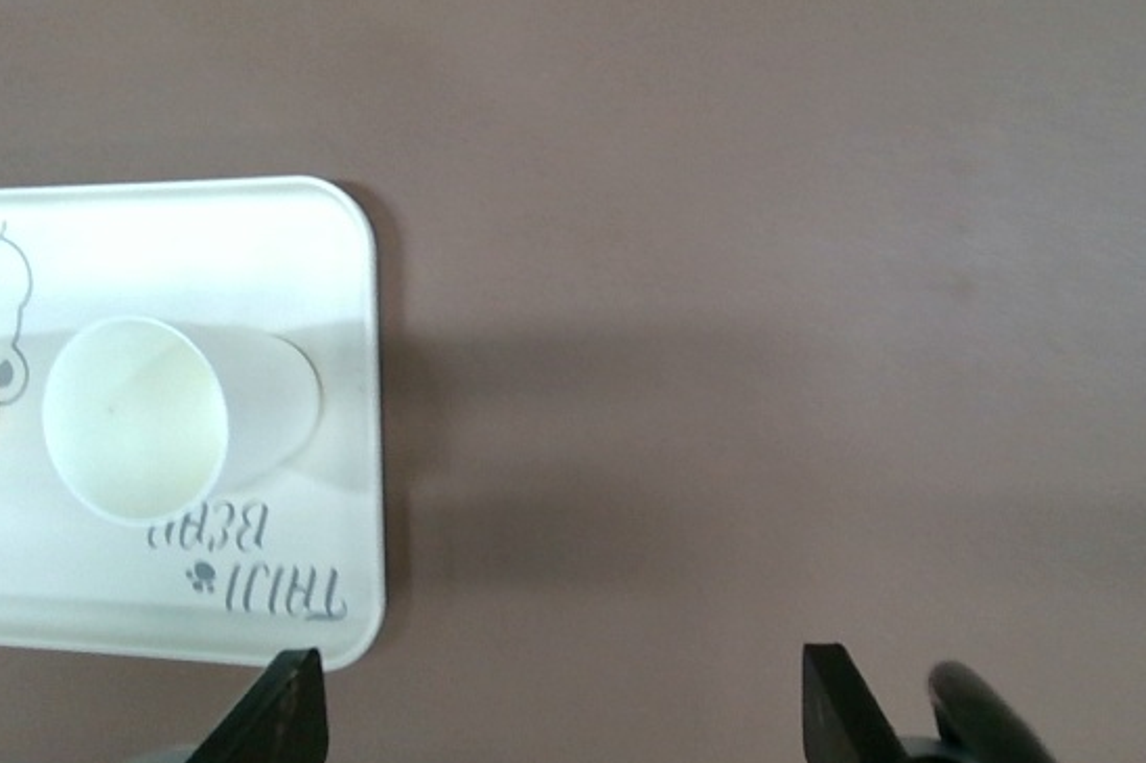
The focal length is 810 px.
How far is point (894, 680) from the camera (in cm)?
33.2
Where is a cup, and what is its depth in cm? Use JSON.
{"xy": [124, 412], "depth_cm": 32.1}
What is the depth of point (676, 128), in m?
0.333
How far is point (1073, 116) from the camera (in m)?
0.306
